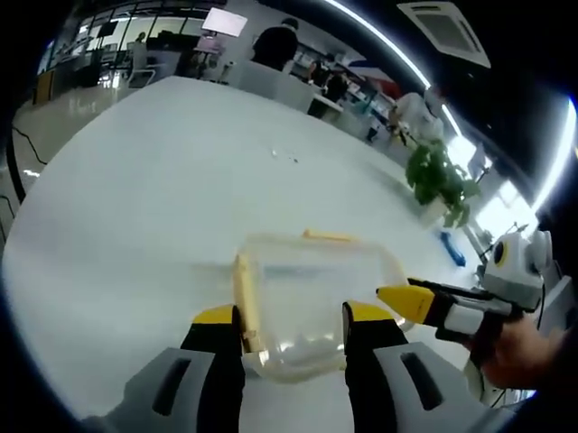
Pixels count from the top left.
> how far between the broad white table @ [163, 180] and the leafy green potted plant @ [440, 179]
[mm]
The leafy green potted plant @ [440, 179] lies at a distance from the broad white table @ [163, 180] of about 774 millimeters.
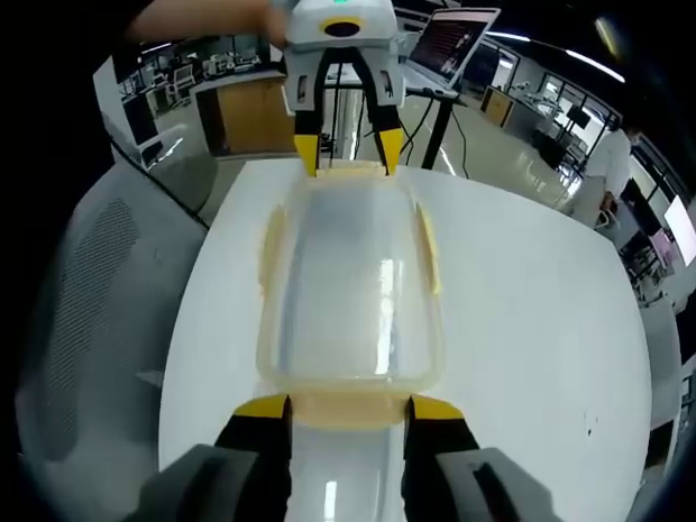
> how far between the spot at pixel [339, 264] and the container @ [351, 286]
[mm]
The container @ [351, 286] lies at a distance from the spot at pixel [339, 264] of about 24 millimeters.
